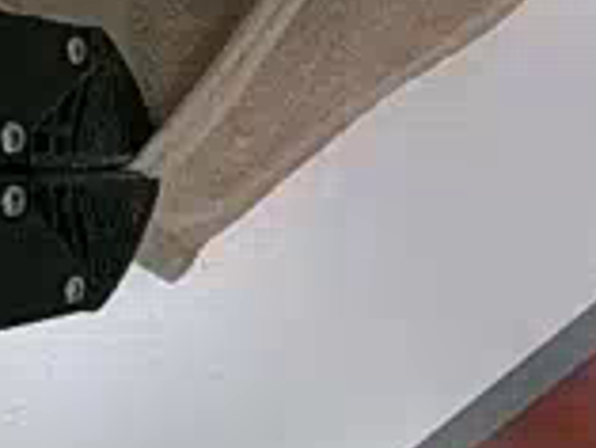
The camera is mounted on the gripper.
The camera sees the surface at x=578, y=1 at a depth of 350 millimetres.
Along the camera's viewing axis, the surface at x=556, y=149 is 401 millimetres out.
The depth of the surface at x=206, y=385 is 402 millimetres.
The surface at x=328, y=252 sits 383 millimetres from the camera.
